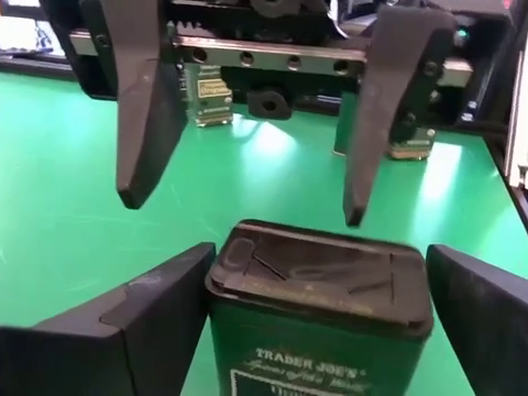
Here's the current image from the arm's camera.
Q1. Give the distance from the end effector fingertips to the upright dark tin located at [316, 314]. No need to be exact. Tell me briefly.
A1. roughly 0.03 meters

